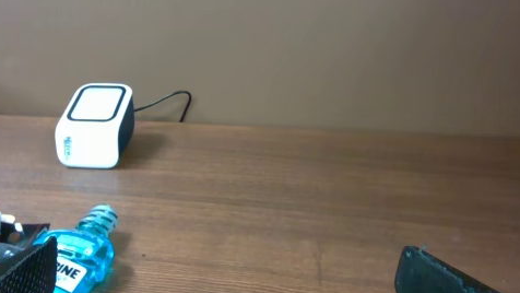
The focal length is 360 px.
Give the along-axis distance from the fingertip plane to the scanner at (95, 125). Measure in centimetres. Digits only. 36.7
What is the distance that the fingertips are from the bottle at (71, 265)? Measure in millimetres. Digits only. 246
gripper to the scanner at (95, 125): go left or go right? left
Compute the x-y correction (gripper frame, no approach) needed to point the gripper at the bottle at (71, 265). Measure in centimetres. left: 12.9 / down: 15.0
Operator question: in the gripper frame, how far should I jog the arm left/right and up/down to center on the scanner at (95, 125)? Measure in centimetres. left: 17.9 / down: 11.9
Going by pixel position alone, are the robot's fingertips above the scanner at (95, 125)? no
